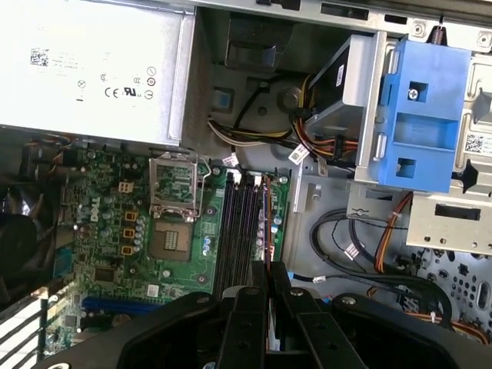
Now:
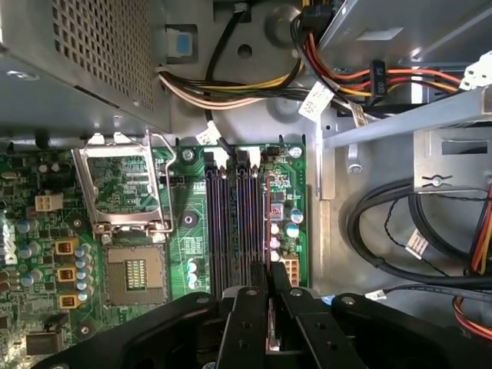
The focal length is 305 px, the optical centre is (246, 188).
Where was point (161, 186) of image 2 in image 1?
[197, 188]
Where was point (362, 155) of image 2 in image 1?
[323, 189]
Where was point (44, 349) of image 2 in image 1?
[105, 278]
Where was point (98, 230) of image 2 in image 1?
[153, 209]
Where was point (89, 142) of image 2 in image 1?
[161, 156]
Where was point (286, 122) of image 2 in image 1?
[281, 159]
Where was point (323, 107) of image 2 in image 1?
[303, 157]
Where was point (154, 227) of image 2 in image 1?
[188, 213]
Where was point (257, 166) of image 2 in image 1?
[258, 185]
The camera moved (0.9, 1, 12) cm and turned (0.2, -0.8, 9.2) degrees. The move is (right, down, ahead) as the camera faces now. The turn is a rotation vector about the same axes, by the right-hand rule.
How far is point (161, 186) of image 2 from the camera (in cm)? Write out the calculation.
In image 1: (197, 188)
Lens distortion: small
Corrected for the turn = (197, 188) rotated by (-0.2, 0.8, -9.2) degrees = (202, 197)
Shift in x = 202 - 161 = 41 px
Pixels from centre = 202 - 246 = -44 px
Depth = (focal length × move right - pixels from centre × move ahead) / shift = (305 × 0.9 - (-44) × 12) / 41 = (274.5 - (-528)) / 41 = 802.5 / 41 = 19.6 cm
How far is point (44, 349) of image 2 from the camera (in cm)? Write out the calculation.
In image 1: (105, 278)
Lens distortion: small
Corrected for the turn = (105, 278) rotated by (-0.2, 0.8, -9.2) degrees = (126, 300)
Shift in x = 126 - 44 = 82 px
Pixels from centre = 126 - 246 = -120 px
Depth = (focal length × move right - pixels from centre × move ahead) / shift = (305 × 0.9 - (-120) × 12) / 82 = (274.5 - (-1440)) / 82 = 1714.5 / 82 = 20.9 cm
